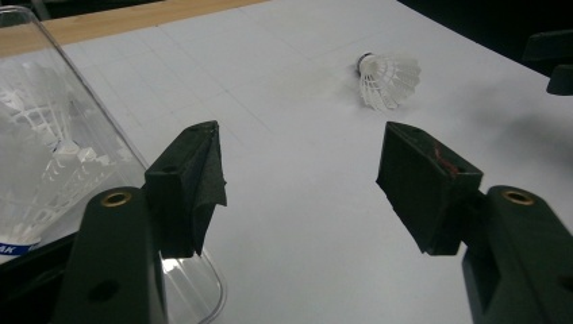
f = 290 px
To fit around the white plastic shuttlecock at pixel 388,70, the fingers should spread 0.059 m.
